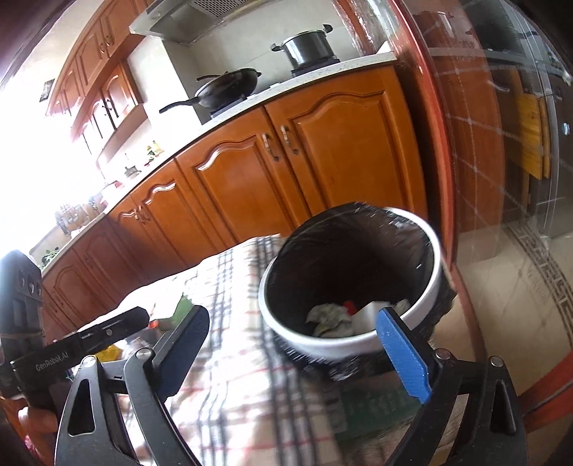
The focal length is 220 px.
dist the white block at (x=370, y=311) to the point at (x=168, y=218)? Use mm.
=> ~1012 millimetres
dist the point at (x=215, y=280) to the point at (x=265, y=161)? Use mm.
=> ~500 millimetres
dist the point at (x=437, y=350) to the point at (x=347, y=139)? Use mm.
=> ~656 millimetres
